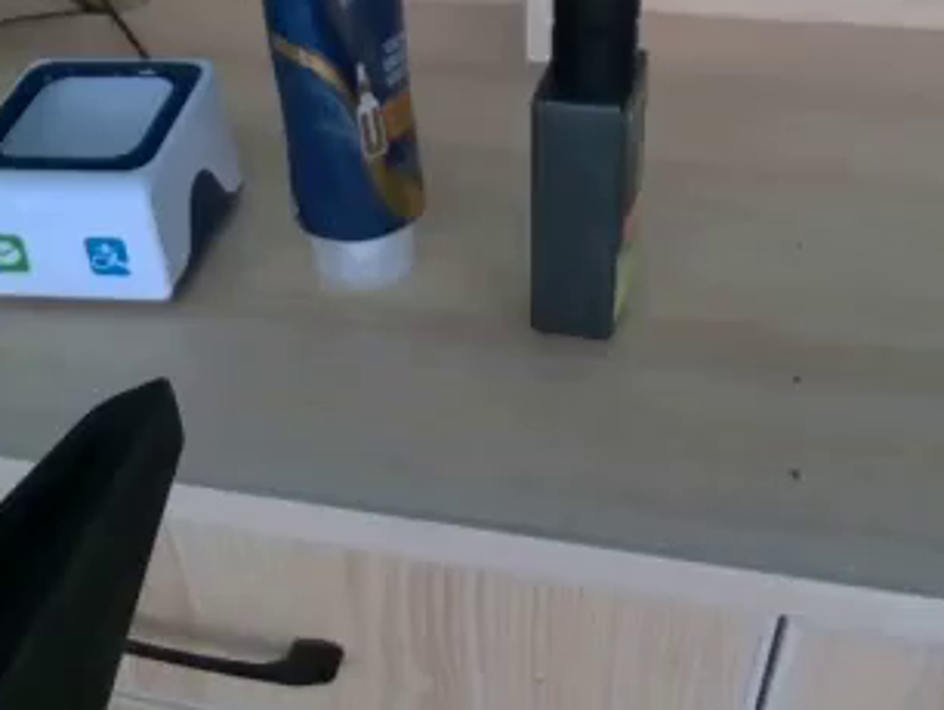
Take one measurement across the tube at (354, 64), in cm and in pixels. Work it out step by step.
Actual size ~ 5.3 cm
Opposite edges: (275, 73), (407, 59)
Size in pixels = sqrt((407 - 275)**2 + (73 - 59)**2) = 133 px
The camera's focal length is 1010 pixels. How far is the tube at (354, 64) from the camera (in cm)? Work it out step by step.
Depth = focal length * actual size / size in pixels = 1010 * 5.3 / 133 = 40.2 cm
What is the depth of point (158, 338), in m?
0.424
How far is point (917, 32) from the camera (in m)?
0.616
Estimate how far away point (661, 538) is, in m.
0.339
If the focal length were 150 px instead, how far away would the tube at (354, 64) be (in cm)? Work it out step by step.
Depth = focal length * actual size / size in pixels = 150 * 5.3 / 133 = 6.0 cm
